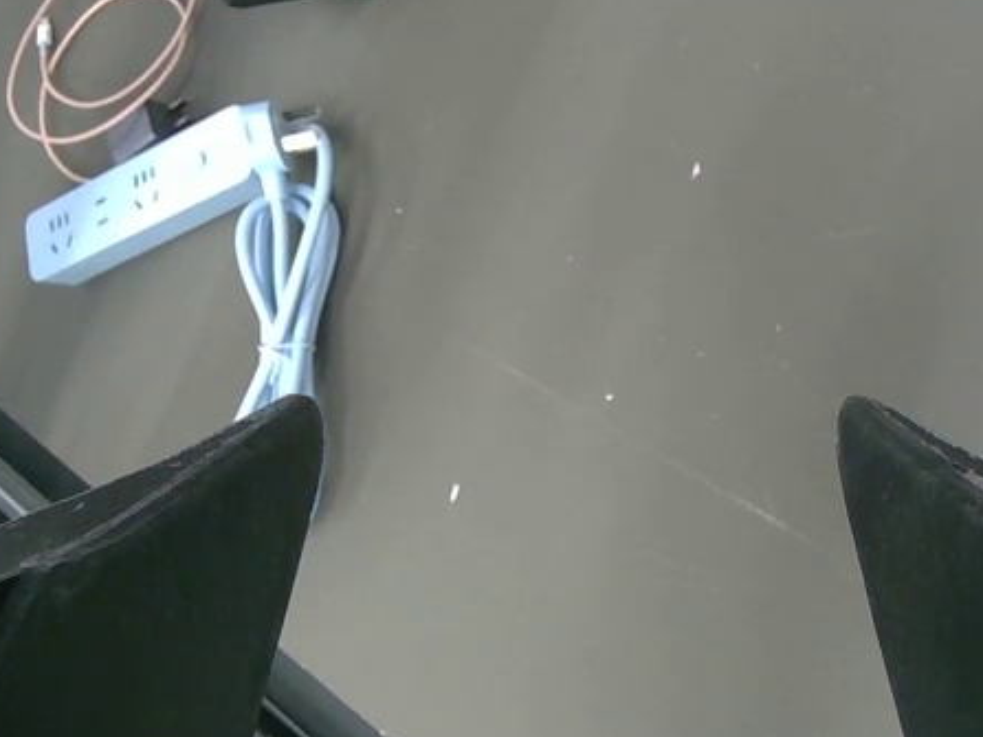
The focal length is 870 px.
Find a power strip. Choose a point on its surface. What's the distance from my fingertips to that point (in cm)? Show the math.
Where the fingertips would meet: pixel (578, 412), depth ≈ 14.9 cm
Power strip: pixel (196, 177), depth ≈ 45.6 cm
Ahead = object depth - fingertip depth = 45.6 - 14.9 = 30.7 cm
Right of the fingertips ≈ -21.1 cm
Down from the fingertips ≈ -8.3 cm
Distance = √(ahead² + right² + down²) = √(30.7² + (-21.1)² + (-8.3)²) = 38.2 cm
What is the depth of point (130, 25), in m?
0.53
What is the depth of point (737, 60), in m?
0.38
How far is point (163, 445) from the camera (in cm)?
47.8
